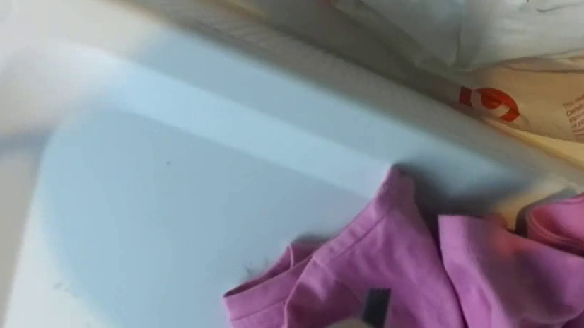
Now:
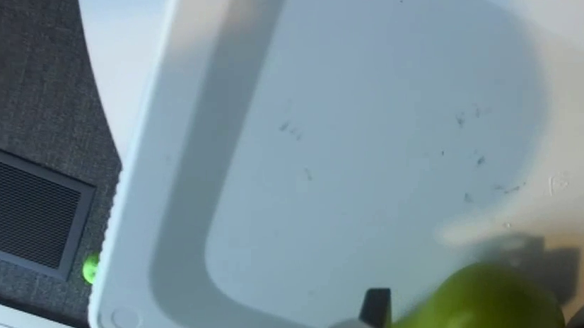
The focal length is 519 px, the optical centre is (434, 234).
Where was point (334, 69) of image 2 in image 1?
[100, 227]
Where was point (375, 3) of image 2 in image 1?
[135, 164]
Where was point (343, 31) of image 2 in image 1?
[103, 191]
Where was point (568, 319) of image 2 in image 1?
out of view
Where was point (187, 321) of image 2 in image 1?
out of view
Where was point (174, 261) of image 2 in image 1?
out of view
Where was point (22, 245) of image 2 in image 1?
out of view
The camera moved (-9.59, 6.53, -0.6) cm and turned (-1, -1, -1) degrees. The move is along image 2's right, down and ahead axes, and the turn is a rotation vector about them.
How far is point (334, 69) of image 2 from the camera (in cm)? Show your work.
In image 1: (100, 227)
Lens distortion: small
With the camera's turn undone = (100, 227) rotated by (1, 1, 1) degrees = (113, 212)
Parallax in x = 113 − 334 = -221 px
Pixels from centre = 113 − 434 = -321 px
Depth = (focal length × move right − pixels from centre × move ahead) ÷ parallax = (519 × (-9.59) − (-321) × (-0.6)) ÷ (-221) = (-4977.21 − 192.6) ÷ (-221) = -5169.81 ÷ (-221) = 23.4 cm
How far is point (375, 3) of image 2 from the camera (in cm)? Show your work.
In image 1: (135, 164)
Lens distortion: small
With the camera's turn undone = (135, 164) rotated by (1, 1, 1) degrees = (148, 150)
Parallax in x = 148 − 375 = -227 px
Pixels from centre = 148 − 434 = -286 px
Depth = (focal length × move right − pixels from centre × move ahead) ÷ parallax = (519 × (-9.59) − (-286) × (-0.6)) ÷ (-227) = (-4977.21 − 171.6) ÷ (-227) = -5148.81 ÷ (-227) = 22.7 cm
